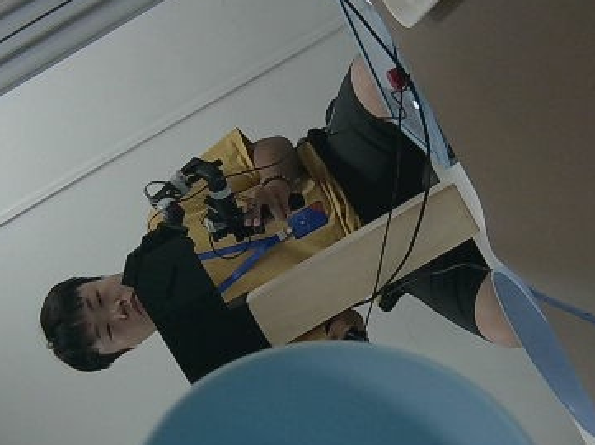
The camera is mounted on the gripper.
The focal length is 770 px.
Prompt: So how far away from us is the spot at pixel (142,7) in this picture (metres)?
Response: 0.62

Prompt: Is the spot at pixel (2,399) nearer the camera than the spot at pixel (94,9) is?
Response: nope

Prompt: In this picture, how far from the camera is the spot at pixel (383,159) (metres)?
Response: 1.51

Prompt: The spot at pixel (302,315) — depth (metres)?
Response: 1.26

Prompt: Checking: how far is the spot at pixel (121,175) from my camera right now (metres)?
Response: 2.46

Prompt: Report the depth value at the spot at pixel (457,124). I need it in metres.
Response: 0.59

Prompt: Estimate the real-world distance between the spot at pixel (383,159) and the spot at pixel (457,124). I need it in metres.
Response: 0.91

